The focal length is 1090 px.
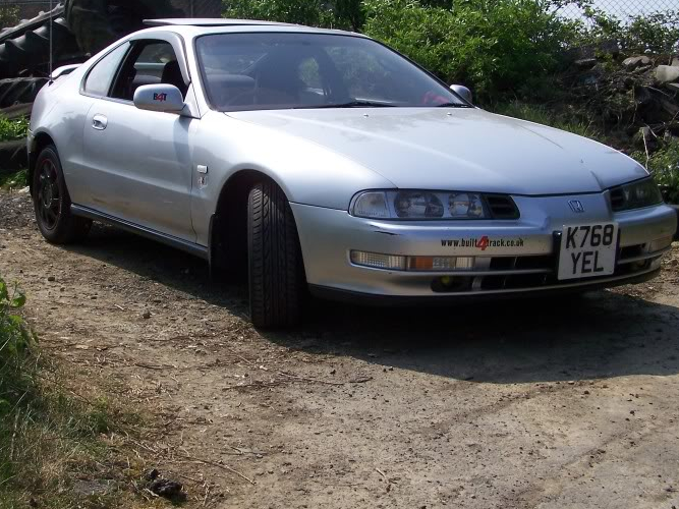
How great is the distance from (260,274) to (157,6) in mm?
7688

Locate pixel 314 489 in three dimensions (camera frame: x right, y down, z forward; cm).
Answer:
(-8, 71, 336)

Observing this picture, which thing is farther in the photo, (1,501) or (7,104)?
(7,104)

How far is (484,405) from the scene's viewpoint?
401cm

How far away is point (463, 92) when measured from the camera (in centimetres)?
618

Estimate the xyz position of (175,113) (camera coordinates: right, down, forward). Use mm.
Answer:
(-833, -717, 5480)

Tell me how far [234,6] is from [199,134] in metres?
6.75

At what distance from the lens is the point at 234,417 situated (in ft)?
12.9

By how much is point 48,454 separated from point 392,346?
5.73ft

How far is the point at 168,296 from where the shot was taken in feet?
18.1

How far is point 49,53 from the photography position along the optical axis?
1215cm

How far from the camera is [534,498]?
3287mm

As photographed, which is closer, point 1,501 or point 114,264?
point 1,501

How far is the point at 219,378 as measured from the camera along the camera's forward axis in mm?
4324

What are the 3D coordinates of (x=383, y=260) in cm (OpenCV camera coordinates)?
(18, 2, 441)

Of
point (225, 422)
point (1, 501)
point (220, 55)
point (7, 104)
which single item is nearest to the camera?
point (1, 501)

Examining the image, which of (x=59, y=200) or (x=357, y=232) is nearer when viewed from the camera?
(x=357, y=232)

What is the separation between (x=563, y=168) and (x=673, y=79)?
4799 mm

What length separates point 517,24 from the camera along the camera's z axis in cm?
913

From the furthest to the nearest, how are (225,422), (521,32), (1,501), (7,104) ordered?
(7,104) > (521,32) > (225,422) > (1,501)

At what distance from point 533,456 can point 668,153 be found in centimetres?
440

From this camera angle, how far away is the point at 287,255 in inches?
184

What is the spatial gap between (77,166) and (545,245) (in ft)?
9.81
